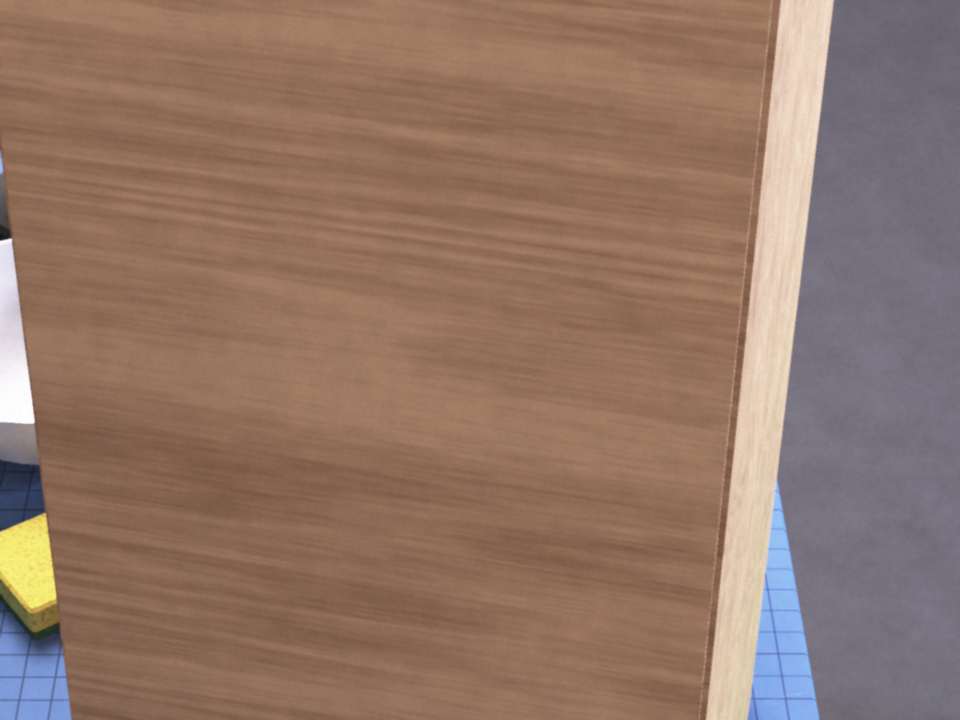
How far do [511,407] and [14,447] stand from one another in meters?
0.662

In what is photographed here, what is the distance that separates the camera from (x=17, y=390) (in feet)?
5.144

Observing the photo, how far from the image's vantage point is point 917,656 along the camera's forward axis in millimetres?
2360

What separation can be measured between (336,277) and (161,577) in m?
0.175

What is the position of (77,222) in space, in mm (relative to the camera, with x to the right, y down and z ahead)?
(-142, -48, 852)

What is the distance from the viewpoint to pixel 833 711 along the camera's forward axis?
7.545 feet

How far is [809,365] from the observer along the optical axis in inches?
107.28

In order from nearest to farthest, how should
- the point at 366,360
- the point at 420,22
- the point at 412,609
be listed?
the point at 420,22, the point at 366,360, the point at 412,609

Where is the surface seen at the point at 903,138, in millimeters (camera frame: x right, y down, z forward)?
(543, -284, 3105)

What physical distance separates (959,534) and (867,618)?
6.64 inches

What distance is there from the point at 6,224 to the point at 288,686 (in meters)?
0.768

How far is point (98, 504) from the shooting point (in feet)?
3.064

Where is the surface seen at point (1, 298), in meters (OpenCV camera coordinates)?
(-0.314, -0.040, 1.590)

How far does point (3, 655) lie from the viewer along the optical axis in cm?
138.2

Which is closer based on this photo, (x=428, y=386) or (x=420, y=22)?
(x=420, y=22)

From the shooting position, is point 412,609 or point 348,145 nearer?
point 348,145

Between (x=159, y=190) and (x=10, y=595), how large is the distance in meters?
0.614

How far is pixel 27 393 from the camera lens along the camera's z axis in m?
1.566

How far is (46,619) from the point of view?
1386 millimetres

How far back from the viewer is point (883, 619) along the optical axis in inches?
94.51

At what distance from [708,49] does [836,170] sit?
2.324 m

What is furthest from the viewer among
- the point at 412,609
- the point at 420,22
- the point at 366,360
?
the point at 412,609

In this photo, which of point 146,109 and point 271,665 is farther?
point 271,665
